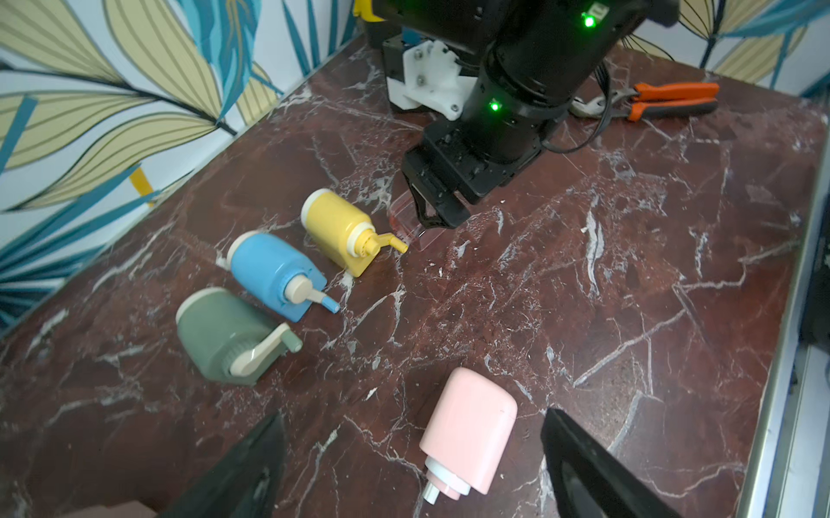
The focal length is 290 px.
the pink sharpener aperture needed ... 55 mm
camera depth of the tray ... 379 mm
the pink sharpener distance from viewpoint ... 207 mm
